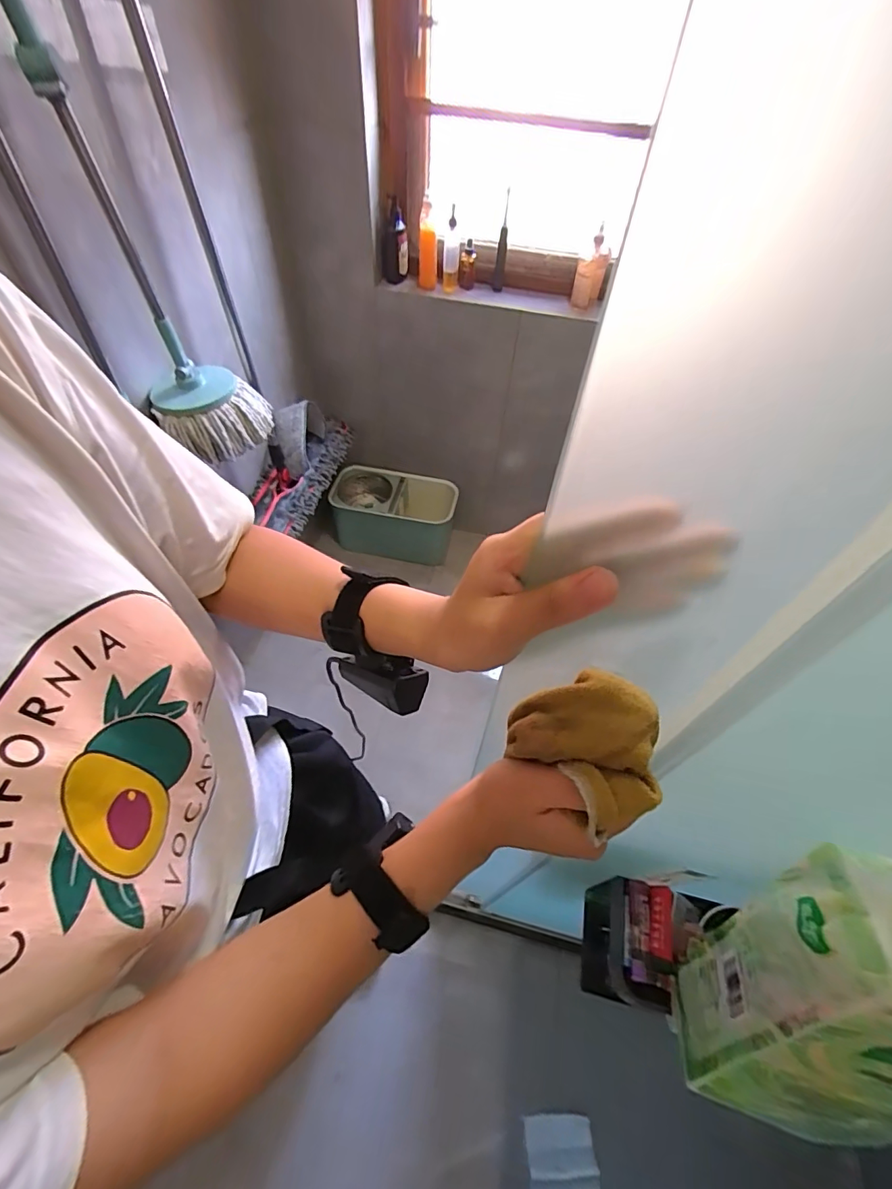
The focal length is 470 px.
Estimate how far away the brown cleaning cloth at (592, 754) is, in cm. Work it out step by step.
Edge pixels: (534, 693), (655, 808)
True span ≈ 9.2 cm
Span in pixels = √((655 - 534)² + (808 - 693)²) = 167 px
Depth = focal length · true span / span in pixels = 470 · 9.2 / 167 = 25.9 cm
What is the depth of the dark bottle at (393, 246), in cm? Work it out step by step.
Edge pixels: (395, 196), (395, 285)
True span ≈ 24.9 cm
Span in pixels = 285 - 196 = 89 px
Depth = focal length · true span / span in pixels = 470 · 24.9 / 89 = 131.5 cm
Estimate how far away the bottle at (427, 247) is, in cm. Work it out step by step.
Edge pixels: (426, 192), (426, 291)
True span ≈ 26.9 cm
Span in pixels = 291 - 192 = 99 px
Depth = focal length · true span / span in pixels = 470 · 26.9 / 99 = 127.7 cm
